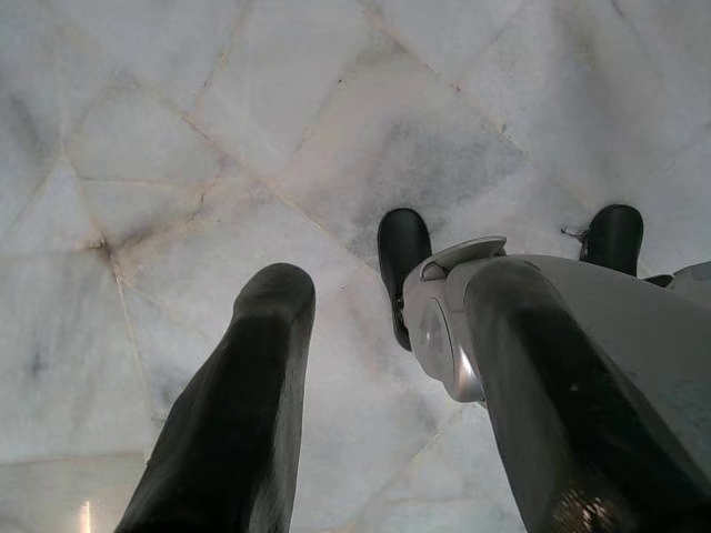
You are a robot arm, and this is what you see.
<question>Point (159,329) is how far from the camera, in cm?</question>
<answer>64.3 cm</answer>
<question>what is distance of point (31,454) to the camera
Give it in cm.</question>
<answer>68.5 cm</answer>
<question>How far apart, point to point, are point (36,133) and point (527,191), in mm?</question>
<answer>663 mm</answer>
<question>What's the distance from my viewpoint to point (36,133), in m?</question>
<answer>0.599 m</answer>
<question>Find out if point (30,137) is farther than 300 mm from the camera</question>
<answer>yep</answer>
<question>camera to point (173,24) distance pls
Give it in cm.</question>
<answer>56.6 cm</answer>
